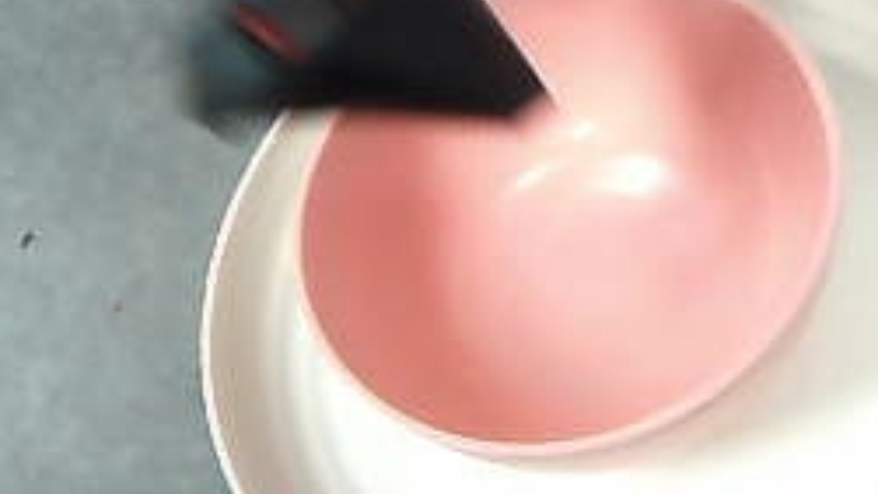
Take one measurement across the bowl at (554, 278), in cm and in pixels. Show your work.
True size: about 12.0 cm
Opposite edges: (364, 386), (793, 43)
Apparent size = sqrt((793 - 364)^2 + (386 - 43)^2) = 549 px
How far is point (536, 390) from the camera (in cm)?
36.8
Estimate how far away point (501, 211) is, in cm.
40.1
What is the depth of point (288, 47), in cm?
31.1
